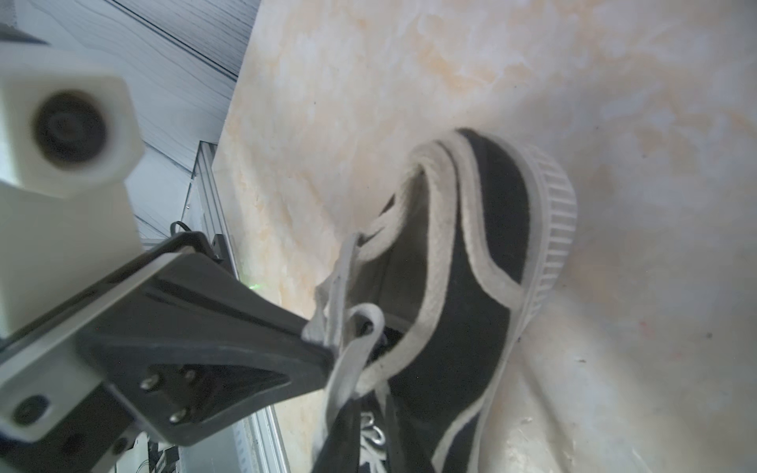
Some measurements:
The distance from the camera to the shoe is 3.2 in.
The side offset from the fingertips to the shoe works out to 0.6 in right.
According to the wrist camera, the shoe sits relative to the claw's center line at 1.6 in up.
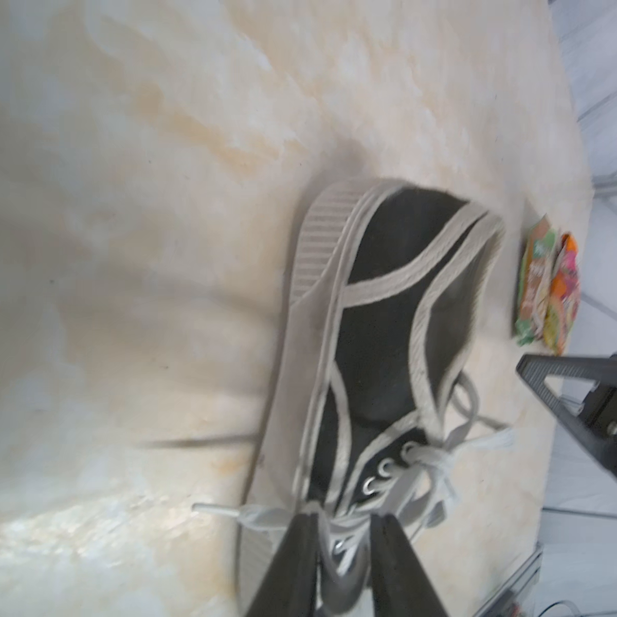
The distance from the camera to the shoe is 5.3 in.
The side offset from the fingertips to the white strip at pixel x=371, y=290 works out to 0.6 in right.
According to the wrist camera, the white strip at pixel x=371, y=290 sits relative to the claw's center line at 1.6 in up.
